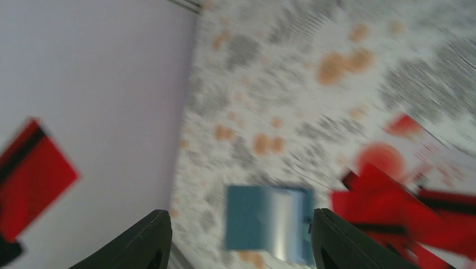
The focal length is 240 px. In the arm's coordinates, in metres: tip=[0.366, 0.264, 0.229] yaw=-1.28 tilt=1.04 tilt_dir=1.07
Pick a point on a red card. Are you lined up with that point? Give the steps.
Red card: at (39, 174)
Spot straight below the gripper: (426, 202)
Offset right in the picture ~ -0.142 m
Offset up in the picture ~ 0.024 m
Picture right, in the arm's axes = (cos(yaw), sin(yaw)) = (cos(-1.28), sin(-1.28)) = (0.287, -0.958)
Picture up, in the arm's axes = (-sin(yaw), cos(yaw)) = (0.958, 0.287)
Move = offset right * picture right + offset up * picture up = -0.142 * (0.287, -0.958) + 0.024 * (0.958, 0.287) = (-0.018, 0.143) m
Goal = tip + move = (0.366, 0.264) + (-0.018, 0.143) = (0.348, 0.407) m
Distance to move = sqrt((-0.018)**2 + 0.143**2) = 0.144 m
Lined up (within 0.02 m)? 0.144 >= 0.02, so no
